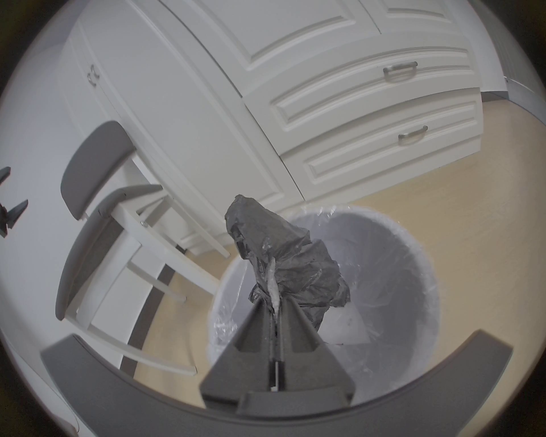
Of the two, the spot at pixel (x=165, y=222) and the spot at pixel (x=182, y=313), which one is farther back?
Comparing how far the spot at pixel (x=165, y=222) and the spot at pixel (x=182, y=313) are from the camera, the farther is the spot at pixel (x=165, y=222).

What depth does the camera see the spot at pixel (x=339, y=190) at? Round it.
The image puts the spot at pixel (x=339, y=190) at a depth of 46 cm.

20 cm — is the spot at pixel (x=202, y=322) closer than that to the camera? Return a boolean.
False

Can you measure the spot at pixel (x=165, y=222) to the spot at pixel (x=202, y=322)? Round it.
In the real scene, the spot at pixel (x=165, y=222) and the spot at pixel (x=202, y=322) are separated by 53 cm, point to point.

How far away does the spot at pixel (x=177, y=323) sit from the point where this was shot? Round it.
The camera is separated from the spot at pixel (x=177, y=323) by 51 cm.

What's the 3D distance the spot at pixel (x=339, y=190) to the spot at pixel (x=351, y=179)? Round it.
Measured in 3D, the distance from the spot at pixel (x=339, y=190) to the spot at pixel (x=351, y=179) is 6 cm.

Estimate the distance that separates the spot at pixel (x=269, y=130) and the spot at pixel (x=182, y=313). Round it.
The spot at pixel (x=182, y=313) lies at a distance from the spot at pixel (x=269, y=130) of about 81 cm.

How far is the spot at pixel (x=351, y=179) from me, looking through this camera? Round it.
Along the camera's viewing axis, the spot at pixel (x=351, y=179) is 42 cm out.

